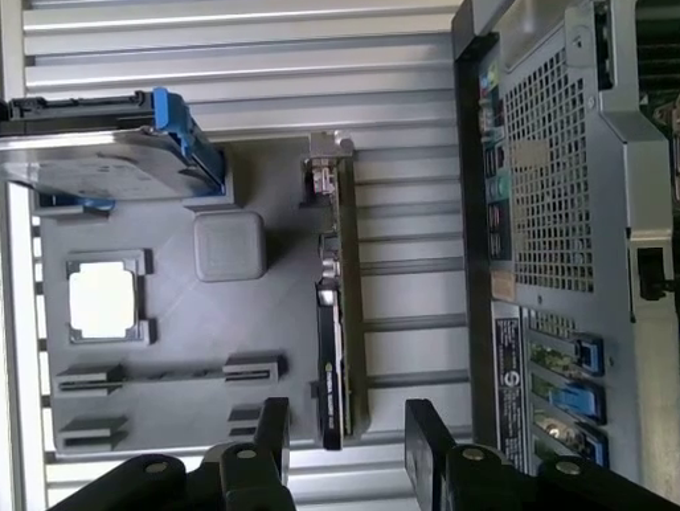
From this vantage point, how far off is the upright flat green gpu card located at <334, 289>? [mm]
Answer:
287 mm
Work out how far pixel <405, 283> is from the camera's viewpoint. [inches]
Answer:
14.4 in
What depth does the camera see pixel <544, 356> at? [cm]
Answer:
32.5 cm
